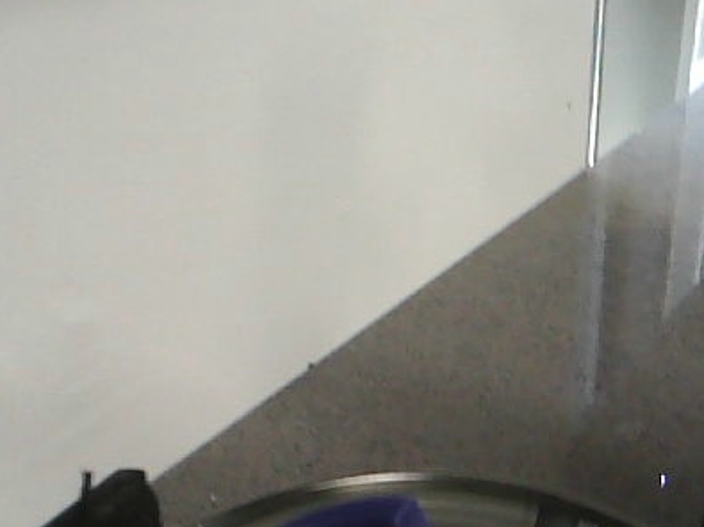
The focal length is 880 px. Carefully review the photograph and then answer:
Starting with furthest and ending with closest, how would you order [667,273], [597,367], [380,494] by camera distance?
[667,273] → [597,367] → [380,494]

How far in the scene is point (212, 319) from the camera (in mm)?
442

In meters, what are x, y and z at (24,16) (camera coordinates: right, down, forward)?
(-0.116, -0.088, 0.333)

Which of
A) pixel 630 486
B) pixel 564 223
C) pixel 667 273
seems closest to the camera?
pixel 630 486

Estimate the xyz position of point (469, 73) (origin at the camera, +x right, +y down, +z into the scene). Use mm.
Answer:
(76, -122, 562)

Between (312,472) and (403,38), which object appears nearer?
(312,472)

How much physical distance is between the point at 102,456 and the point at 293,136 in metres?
0.179

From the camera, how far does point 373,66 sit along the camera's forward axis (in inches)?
19.17

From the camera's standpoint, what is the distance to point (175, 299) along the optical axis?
0.420 metres

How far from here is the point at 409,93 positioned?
518 mm

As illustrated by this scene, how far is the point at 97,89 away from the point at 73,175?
3.5 cm

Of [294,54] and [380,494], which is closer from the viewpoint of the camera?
[380,494]

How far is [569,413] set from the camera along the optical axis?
46.2cm

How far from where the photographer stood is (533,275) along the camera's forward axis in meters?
0.591

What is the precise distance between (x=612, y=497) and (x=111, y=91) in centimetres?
28.6

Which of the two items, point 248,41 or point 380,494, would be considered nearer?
point 380,494

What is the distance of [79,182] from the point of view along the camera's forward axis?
0.366 meters

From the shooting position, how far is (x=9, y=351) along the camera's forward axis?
36.2cm

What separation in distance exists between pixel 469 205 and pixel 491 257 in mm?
41

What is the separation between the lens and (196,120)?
1.321 feet

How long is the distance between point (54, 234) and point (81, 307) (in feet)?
0.115

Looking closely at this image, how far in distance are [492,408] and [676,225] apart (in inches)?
10.41

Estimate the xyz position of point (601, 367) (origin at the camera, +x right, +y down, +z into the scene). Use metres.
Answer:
(0.144, 0.060, 0.496)
